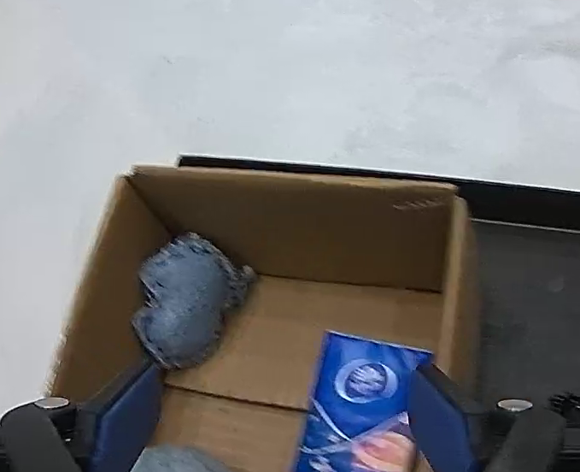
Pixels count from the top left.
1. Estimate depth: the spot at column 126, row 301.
28.7 centimetres
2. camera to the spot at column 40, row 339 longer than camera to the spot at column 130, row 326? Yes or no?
yes
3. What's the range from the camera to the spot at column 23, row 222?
42.8 centimetres
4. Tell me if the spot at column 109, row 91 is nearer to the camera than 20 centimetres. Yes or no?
no
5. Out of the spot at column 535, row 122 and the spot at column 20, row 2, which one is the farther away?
the spot at column 20, row 2
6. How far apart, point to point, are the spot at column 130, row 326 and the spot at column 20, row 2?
45.3 centimetres
